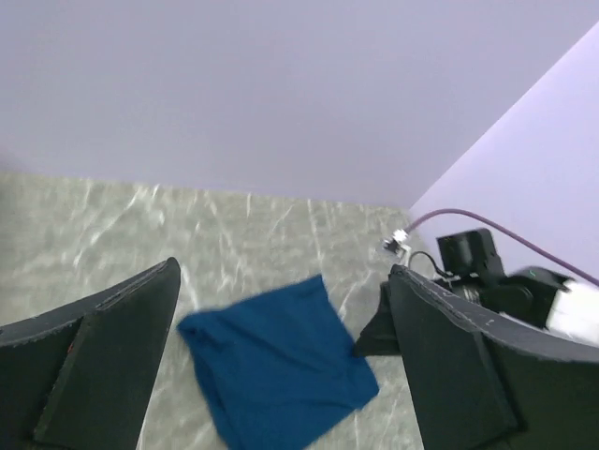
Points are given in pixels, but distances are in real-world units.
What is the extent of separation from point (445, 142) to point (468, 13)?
0.31 m

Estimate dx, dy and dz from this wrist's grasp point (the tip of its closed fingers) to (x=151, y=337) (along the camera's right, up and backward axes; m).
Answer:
(-0.043, -0.019, 0.029)

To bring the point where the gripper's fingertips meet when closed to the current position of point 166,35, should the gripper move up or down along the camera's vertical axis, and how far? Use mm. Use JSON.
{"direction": "up", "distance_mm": 255}

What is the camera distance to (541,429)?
6.0 centimetres

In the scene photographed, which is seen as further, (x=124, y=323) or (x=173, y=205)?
(x=173, y=205)

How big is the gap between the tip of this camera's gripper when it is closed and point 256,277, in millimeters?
471

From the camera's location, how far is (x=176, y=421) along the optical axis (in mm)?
418

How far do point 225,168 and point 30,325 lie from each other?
1.972 feet

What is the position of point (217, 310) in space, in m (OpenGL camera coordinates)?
(-0.114, -0.117, -0.517)

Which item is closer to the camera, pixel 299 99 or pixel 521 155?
pixel 299 99

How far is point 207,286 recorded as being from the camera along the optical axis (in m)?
0.55

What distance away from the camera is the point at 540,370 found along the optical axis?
0.186 feet

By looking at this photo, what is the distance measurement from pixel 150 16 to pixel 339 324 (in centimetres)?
51.0

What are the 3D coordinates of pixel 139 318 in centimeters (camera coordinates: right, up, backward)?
(-4.9, -2.8, -11.2)

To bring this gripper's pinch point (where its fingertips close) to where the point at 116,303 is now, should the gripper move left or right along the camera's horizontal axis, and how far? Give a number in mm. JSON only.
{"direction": "left", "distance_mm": 43}

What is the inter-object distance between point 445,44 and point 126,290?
668 mm

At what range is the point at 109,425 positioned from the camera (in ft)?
0.31

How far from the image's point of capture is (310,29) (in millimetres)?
508

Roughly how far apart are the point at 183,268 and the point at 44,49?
32.2cm

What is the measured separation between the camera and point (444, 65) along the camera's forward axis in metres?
0.65

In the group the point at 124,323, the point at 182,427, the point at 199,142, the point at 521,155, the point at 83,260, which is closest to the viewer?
the point at 124,323

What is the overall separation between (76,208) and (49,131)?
110 millimetres

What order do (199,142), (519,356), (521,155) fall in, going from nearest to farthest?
(519,356), (199,142), (521,155)

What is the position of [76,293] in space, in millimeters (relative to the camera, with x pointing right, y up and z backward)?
(-277, -83, -454)

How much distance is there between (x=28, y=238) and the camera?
1.534 ft

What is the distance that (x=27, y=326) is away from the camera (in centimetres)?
8.1
